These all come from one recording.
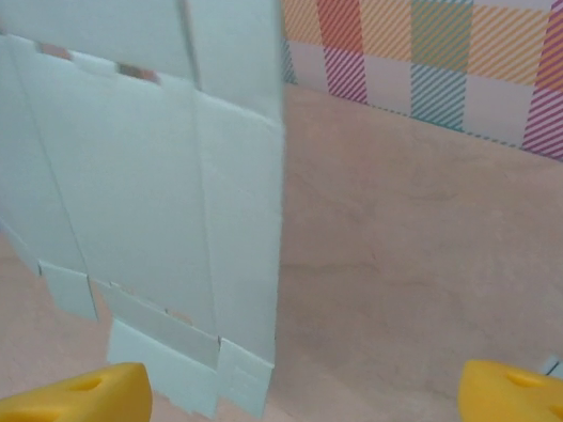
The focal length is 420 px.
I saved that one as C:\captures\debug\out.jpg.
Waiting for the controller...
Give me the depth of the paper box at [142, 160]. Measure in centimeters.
approximately 18.7cm
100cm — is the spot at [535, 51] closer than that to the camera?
yes
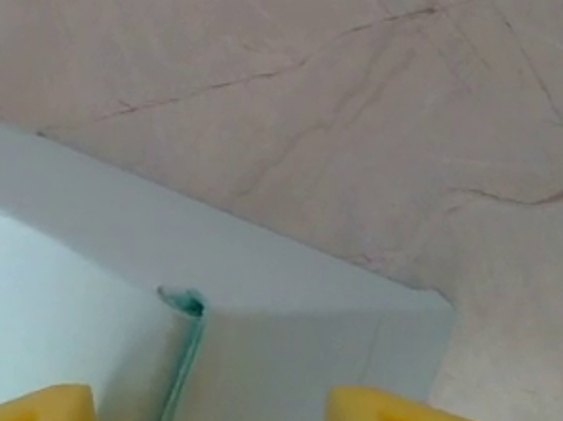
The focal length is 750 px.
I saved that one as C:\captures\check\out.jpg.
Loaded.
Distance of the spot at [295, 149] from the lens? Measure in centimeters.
approximately 20.0cm
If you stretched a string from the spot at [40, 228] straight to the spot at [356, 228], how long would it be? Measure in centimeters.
approximately 9.8cm
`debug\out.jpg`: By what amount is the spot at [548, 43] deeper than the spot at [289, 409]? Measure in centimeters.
approximately 9.7cm
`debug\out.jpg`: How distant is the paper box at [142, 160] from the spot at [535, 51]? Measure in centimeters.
approximately 48.7cm
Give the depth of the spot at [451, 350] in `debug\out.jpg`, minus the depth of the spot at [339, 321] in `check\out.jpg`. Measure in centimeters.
24.5cm
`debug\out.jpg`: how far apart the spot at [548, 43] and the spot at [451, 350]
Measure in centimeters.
approximately 35.9cm
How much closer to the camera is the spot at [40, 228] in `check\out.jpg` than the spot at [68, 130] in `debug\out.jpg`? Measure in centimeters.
9.0cm
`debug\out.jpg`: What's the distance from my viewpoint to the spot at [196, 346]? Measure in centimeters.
approximately 25.9cm
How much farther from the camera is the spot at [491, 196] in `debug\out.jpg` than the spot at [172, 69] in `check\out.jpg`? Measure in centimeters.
26.9cm
